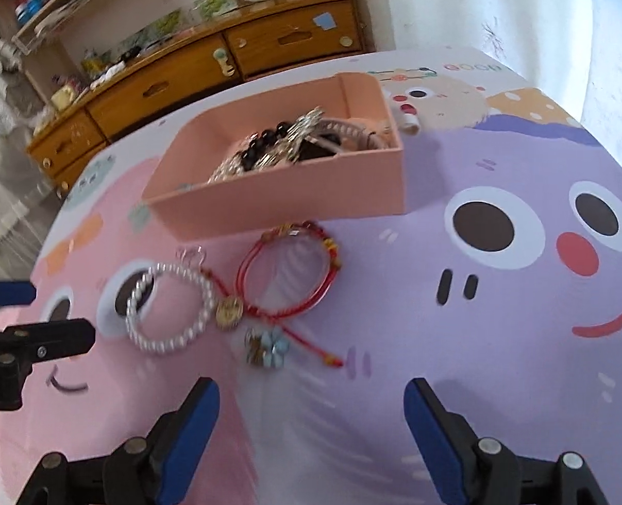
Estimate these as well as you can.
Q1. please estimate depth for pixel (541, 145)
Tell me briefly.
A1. 20.7 centimeters or so.

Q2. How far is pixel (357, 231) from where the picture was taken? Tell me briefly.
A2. Estimated at 19.1 centimeters.

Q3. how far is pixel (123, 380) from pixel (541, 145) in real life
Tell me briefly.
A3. About 36.8 centimeters.

